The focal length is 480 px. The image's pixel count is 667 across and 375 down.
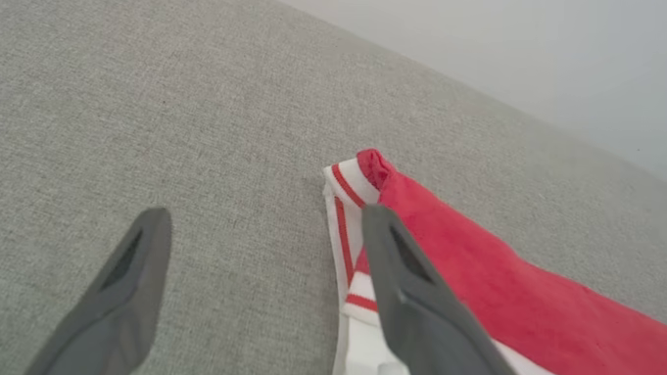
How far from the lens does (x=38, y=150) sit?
0.183 metres

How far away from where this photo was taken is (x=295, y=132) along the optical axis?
0.255 metres

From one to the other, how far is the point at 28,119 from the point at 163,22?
0.121m

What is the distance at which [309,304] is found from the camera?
0.637 feet

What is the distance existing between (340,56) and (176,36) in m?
0.117

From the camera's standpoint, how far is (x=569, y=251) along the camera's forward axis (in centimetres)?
28.4

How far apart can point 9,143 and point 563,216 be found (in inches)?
11.69

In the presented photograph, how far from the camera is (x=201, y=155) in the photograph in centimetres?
21.7

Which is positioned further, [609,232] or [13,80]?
[609,232]

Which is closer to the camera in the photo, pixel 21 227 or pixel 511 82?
pixel 21 227

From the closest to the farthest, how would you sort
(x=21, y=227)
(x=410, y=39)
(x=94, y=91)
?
(x=21, y=227) < (x=94, y=91) < (x=410, y=39)

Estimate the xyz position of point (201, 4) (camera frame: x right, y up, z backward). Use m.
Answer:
(-0.093, 0.128, -0.319)

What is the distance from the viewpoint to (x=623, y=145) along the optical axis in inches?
28.53

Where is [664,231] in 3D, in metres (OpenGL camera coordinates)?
(0.221, -0.029, -0.352)

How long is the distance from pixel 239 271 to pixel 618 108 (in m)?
0.662

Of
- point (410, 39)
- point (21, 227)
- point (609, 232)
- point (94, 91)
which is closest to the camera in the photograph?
point (21, 227)

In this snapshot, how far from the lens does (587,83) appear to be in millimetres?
661

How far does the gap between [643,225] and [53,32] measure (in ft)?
1.257

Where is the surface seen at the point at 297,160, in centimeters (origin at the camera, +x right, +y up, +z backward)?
(-1.9, 1.4, -24.2)

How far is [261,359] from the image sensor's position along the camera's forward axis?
173 mm

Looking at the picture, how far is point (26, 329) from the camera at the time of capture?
14.4 cm

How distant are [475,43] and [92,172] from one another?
0.550m
